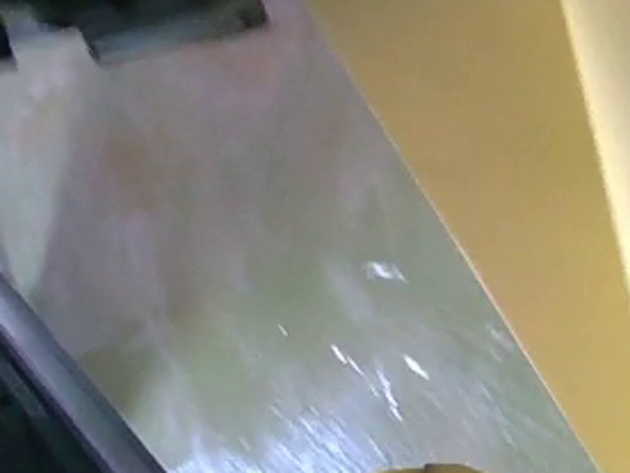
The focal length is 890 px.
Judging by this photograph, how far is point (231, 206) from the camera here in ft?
0.752

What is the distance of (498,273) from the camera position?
0.157 m

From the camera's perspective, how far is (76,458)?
36.6cm

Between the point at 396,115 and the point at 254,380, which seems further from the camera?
the point at 254,380

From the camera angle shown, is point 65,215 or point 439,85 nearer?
point 439,85

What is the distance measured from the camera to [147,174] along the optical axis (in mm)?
266

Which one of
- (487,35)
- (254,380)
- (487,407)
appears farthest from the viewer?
(254,380)

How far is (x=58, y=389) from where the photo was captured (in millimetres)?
382

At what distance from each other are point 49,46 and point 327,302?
16.0 centimetres

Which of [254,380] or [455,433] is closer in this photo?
[455,433]

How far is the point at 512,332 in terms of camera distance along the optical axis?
0.157 metres

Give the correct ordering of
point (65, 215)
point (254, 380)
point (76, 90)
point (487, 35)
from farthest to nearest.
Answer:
1. point (65, 215)
2. point (76, 90)
3. point (254, 380)
4. point (487, 35)

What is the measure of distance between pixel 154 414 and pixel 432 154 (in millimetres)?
172

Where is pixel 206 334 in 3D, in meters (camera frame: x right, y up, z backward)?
(-0.030, -0.027, -0.257)

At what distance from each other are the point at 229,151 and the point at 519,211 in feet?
0.313

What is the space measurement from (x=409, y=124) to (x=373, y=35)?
0.75 inches

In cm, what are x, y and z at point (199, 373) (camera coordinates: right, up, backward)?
(-3.3, -3.9, -26.6)

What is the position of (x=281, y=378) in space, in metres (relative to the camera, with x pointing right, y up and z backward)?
(-0.008, -0.035, -0.228)

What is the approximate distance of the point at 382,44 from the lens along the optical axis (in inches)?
6.59

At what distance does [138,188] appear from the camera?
0.273m

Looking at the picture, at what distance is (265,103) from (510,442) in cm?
9.3

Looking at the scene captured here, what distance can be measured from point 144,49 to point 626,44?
0.067 meters

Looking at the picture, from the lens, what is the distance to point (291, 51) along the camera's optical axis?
19.2 cm
